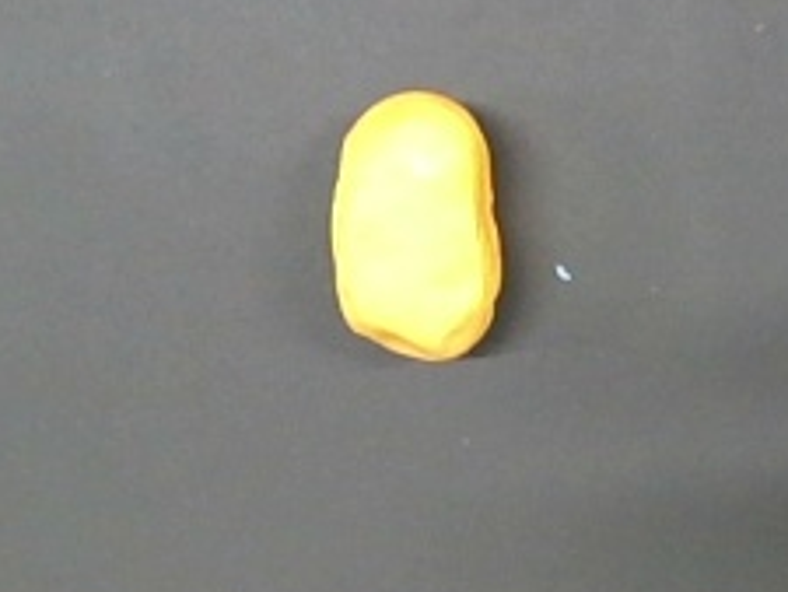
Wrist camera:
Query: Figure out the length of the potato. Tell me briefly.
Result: close to 90 millimetres
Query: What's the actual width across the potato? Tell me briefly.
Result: The potato: about 56 millimetres.
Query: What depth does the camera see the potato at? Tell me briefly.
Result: Maybe 450 millimetres.
